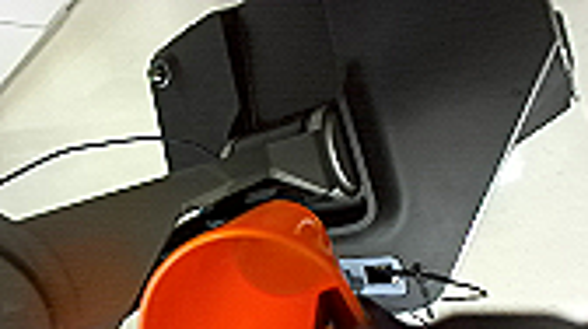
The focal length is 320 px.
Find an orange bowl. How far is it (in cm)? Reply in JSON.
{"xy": [246, 285], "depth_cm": 16.2}
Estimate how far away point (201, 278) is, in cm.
14.3
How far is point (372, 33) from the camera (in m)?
0.410
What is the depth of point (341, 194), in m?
0.379
